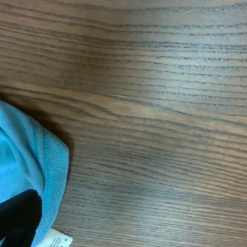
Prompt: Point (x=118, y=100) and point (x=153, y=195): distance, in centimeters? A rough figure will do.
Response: 9

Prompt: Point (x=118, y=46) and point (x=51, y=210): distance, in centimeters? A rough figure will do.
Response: 14

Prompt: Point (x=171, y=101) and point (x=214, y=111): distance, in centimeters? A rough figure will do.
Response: 4

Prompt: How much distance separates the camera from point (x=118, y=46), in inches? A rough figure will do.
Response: 6

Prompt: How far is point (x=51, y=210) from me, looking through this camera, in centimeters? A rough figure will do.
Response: 19

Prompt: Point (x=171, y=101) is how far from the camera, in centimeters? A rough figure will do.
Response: 17

